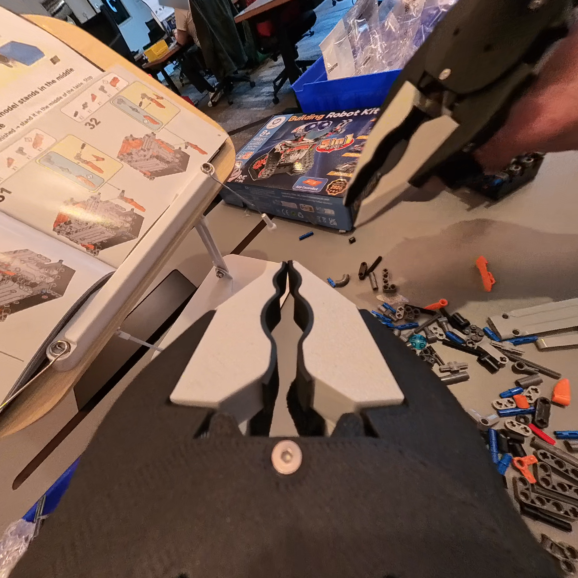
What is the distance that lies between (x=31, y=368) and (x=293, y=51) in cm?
282.3

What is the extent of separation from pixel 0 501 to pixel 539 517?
61.1 centimetres

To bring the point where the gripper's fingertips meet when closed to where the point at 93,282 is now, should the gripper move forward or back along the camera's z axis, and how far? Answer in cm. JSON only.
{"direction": "forward", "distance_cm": 2.4}

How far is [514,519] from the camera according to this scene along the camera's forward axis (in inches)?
1.75

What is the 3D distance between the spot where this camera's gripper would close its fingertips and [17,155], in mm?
238

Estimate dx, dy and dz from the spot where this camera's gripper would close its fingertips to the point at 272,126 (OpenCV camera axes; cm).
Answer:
(-3.6, -33.8, 37.6)

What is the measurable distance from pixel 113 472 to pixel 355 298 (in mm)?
280

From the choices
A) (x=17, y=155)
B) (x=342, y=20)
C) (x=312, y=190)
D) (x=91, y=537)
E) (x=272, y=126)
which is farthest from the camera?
(x=272, y=126)

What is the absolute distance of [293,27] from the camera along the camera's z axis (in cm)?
202.2

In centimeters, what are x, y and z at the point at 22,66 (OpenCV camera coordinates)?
(-23.5, -19.6, 21.3)

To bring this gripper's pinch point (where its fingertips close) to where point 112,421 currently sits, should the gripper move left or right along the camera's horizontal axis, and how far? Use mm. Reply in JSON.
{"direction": "left", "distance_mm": 43}

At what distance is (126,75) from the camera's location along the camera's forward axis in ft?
0.806

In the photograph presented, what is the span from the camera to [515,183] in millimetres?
291

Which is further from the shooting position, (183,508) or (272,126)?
(272,126)

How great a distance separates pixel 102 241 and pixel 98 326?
6.9cm

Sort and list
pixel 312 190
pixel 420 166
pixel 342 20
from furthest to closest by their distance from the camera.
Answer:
pixel 342 20 → pixel 312 190 → pixel 420 166

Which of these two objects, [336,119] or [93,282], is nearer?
[93,282]

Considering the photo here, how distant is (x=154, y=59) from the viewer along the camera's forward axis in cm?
307.2

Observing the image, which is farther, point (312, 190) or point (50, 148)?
point (312, 190)

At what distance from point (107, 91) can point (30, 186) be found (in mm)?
121

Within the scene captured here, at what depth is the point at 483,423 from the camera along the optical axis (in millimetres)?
197

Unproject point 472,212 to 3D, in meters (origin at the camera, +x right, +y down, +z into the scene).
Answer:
(0.232, -0.097, 0.306)

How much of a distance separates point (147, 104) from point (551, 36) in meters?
0.307

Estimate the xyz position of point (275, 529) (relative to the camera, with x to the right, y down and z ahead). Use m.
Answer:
(-0.002, 0.040, 0.040)

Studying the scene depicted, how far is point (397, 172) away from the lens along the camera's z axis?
0.185 meters

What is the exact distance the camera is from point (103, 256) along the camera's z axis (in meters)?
0.195

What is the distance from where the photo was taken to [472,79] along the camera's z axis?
0.141 m
